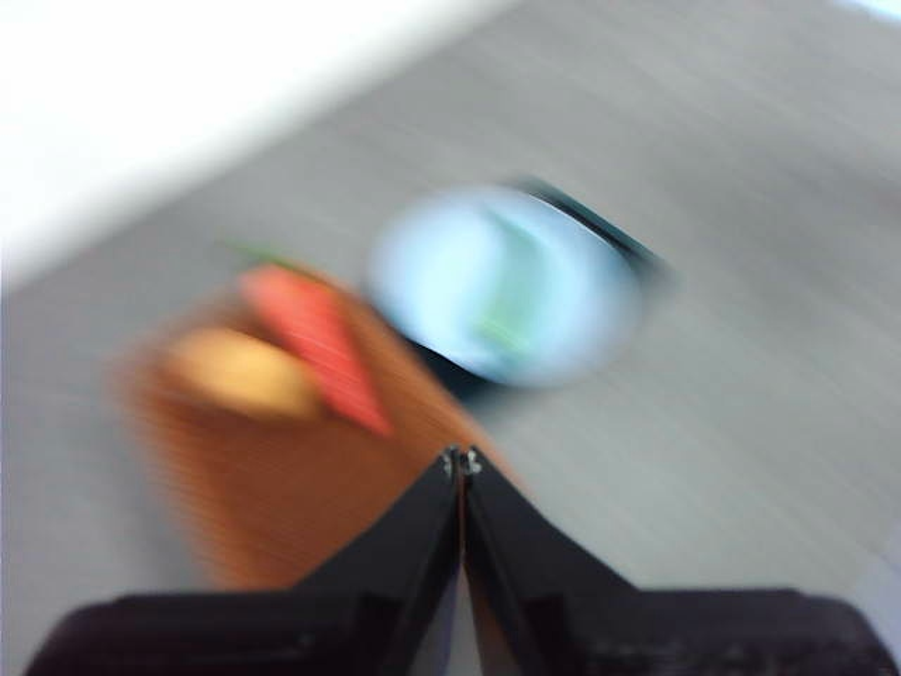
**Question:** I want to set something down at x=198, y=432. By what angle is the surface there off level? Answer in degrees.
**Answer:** 63

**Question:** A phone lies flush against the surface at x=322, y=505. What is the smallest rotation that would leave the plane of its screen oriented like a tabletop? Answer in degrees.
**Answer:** 1

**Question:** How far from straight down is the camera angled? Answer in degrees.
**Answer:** 37

